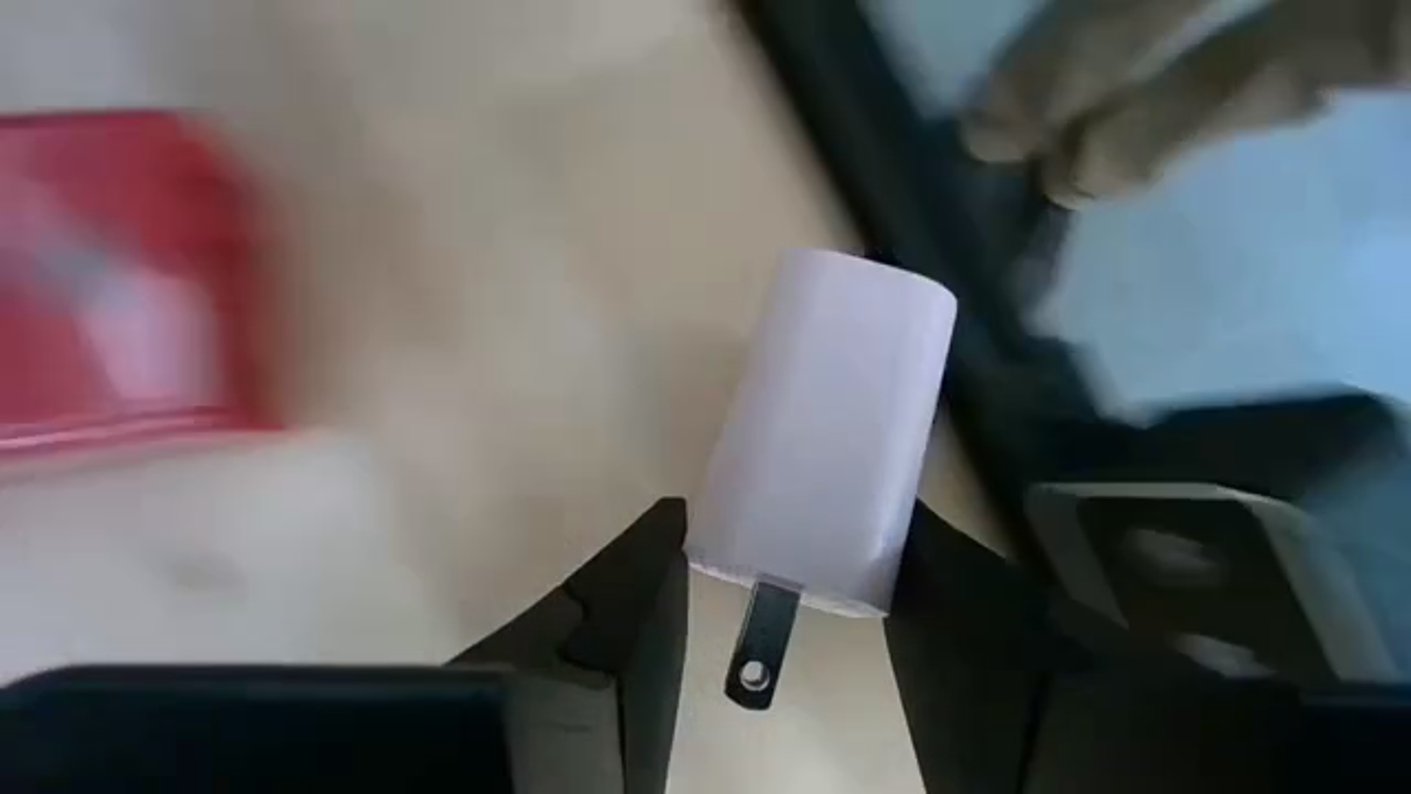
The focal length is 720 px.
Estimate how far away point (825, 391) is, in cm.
8.8
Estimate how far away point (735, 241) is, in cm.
13.6
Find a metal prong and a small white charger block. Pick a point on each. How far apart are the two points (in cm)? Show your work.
Metal prong: pixel (757, 651), depth ≈ 8.7 cm
Small white charger block: pixel (827, 420), depth ≈ 8.7 cm
Offset in the image plane ≈ 2.9 cm
Depth offset = 8.7 - 8.7 = 0.0 cm
Distance = √(offset in the image plane² + depth offset²) = √(2.9² + 0.0²) = 2.9 cm
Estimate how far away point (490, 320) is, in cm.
12.6
